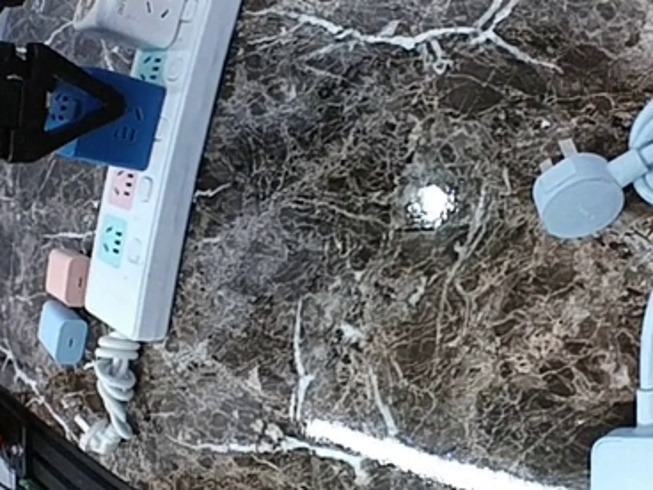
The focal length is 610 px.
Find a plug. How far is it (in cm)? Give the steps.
Location: (579, 194)
Opposite edges: (539, 208), (611, 169)
Apparent span = √((611 - 539)² + (208 - 169)²) = 82 px
True span ≈ 3.3 cm
Depth = focal length · true span / apparent span = 610 · 3.3 / 82 = 24.5 cm
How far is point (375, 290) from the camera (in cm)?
31.8
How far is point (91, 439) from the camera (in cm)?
41.7
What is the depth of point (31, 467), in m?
0.523
